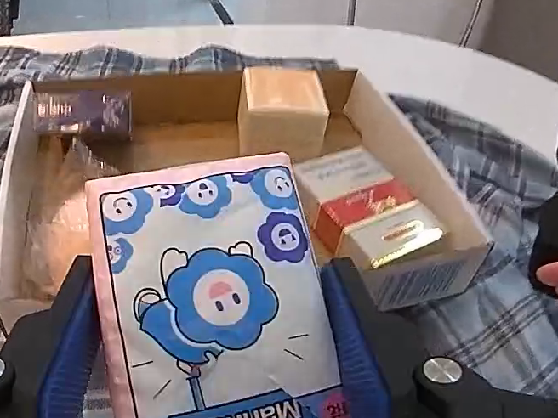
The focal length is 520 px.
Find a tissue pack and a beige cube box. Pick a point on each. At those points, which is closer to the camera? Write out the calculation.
Tissue pack: at (216, 336), depth ≈ 9.9 cm
Beige cube box: at (282, 110), depth ≈ 31.3 cm
Depths: 9.9 < 31.3
Answer: tissue pack
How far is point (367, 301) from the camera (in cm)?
9.6
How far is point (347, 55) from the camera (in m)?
0.520
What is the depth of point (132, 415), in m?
0.090
